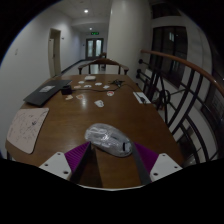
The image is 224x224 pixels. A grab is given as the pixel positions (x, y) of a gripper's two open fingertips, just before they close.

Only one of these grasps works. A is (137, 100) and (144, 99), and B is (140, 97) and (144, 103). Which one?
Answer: A

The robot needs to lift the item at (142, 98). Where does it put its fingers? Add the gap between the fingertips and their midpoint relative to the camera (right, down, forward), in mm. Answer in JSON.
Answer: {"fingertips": [[137, 100], [147, 100]], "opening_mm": 56, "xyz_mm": [140, -52, 386]}

